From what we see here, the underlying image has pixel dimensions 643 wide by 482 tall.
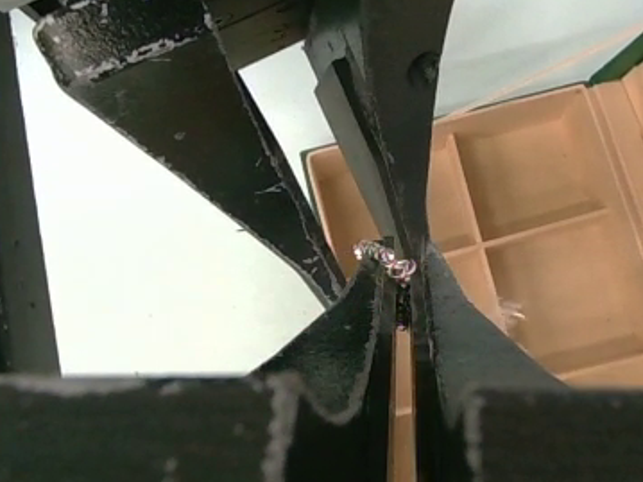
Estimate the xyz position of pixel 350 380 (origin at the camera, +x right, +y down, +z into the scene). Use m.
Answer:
(0.003, 0.015, 0.079)

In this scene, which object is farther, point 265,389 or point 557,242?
point 557,242

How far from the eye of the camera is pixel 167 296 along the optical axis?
0.447 meters

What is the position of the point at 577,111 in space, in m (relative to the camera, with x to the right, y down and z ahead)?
(0.152, -0.076, 0.397)

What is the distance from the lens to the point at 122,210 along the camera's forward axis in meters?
0.459

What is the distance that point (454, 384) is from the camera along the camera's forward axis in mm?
76

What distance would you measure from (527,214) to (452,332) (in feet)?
1.150

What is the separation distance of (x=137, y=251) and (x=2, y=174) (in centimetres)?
10.6

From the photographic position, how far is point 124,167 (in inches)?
18.24

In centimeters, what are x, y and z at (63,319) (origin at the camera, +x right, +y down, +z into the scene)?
(-15.4, 4.6, 45.1)

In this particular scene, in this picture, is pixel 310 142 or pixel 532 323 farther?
pixel 310 142

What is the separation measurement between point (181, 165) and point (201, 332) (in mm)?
323

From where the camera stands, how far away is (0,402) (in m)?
0.037

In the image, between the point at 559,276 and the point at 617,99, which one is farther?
the point at 559,276

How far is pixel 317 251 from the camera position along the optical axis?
0.525ft

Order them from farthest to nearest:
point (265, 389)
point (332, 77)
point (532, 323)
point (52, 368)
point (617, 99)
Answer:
point (52, 368) > point (532, 323) > point (617, 99) > point (332, 77) > point (265, 389)

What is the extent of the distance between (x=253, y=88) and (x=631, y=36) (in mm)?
257

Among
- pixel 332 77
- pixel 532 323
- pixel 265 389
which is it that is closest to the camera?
pixel 265 389

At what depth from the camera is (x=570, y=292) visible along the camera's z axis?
41.4 cm

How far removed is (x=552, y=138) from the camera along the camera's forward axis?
43.1cm

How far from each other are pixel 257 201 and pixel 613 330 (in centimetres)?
33.0

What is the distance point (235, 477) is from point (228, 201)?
11.0 centimetres

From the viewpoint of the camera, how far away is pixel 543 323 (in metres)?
0.413
